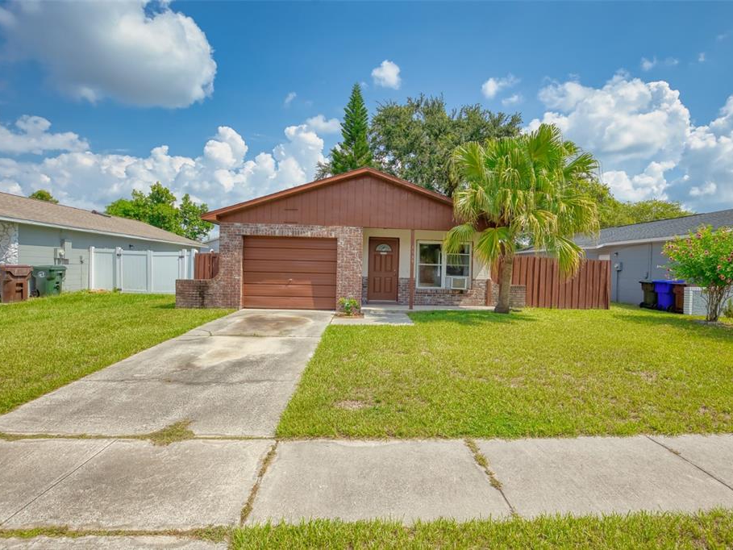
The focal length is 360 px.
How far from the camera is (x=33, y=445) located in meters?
3.14

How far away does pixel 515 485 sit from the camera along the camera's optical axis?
2532 millimetres

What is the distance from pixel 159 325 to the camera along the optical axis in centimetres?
818

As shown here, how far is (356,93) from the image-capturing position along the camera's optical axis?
2894cm

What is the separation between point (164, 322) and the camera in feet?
27.7

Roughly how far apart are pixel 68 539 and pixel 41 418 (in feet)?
6.96

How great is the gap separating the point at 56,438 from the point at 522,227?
29.2ft

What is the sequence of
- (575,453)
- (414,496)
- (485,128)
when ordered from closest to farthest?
(414,496) → (575,453) → (485,128)

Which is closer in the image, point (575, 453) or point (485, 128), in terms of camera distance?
point (575, 453)

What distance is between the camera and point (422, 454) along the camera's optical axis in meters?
2.93

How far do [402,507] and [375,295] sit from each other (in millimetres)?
10263

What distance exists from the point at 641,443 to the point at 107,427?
480cm

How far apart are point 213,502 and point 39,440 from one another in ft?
6.43

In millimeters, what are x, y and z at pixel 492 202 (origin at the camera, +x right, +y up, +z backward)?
(3213, 1862, -9137)

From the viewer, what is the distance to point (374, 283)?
492 inches

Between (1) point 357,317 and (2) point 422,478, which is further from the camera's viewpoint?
(1) point 357,317

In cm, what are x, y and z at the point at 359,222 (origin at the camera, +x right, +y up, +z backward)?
(-19, 152, -1060)

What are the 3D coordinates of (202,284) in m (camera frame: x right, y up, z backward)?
(-4.65, -0.26, -10.64)

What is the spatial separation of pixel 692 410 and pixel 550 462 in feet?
7.00

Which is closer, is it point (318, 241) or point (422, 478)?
point (422, 478)

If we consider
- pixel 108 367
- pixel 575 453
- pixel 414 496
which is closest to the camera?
pixel 414 496

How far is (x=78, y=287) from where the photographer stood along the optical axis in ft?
50.0

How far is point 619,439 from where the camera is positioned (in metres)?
3.15
